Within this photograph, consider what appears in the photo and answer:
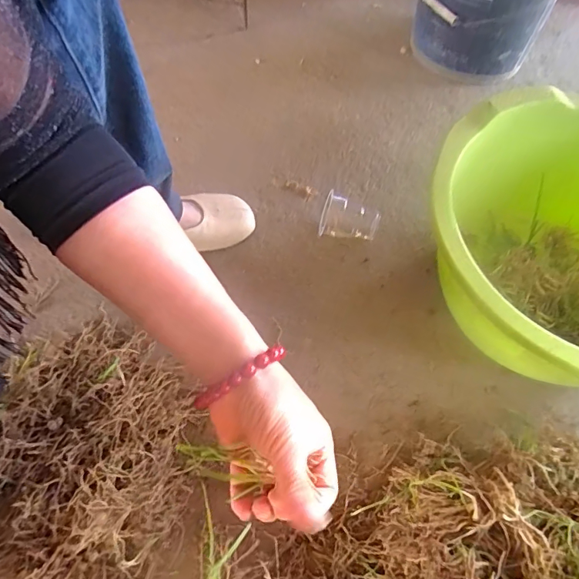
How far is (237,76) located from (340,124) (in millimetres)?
220

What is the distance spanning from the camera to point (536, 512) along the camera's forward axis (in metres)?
0.392

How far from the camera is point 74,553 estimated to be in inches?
16.98

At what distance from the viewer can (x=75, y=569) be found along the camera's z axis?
43.6 cm

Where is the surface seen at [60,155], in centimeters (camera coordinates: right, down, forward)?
(-14.7, -8.7, 30.2)

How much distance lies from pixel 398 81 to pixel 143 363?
2.226ft

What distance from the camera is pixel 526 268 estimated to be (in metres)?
0.527

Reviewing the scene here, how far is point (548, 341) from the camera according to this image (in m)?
0.391

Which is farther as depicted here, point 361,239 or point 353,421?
point 361,239

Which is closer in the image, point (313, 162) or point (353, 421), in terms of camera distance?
point (353, 421)

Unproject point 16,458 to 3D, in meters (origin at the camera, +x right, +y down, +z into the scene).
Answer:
(-0.274, 0.171, 0.477)

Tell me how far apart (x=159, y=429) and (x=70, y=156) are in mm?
293

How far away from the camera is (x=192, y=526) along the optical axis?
0.461 metres

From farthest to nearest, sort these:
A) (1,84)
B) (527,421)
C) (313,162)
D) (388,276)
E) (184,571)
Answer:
(313,162)
(388,276)
(527,421)
(184,571)
(1,84)

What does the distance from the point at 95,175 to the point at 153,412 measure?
27.6 cm

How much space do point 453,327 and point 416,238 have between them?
0.149m

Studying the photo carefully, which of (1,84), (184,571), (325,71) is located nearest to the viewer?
(1,84)

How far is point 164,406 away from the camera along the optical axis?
0.496 m

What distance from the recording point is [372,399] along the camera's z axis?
523 mm

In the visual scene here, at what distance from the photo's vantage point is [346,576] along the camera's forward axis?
436 millimetres

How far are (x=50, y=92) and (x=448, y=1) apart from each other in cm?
72.0

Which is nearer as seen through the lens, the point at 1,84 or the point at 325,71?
the point at 1,84

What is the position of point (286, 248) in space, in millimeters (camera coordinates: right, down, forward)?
(-1, -60, 645)
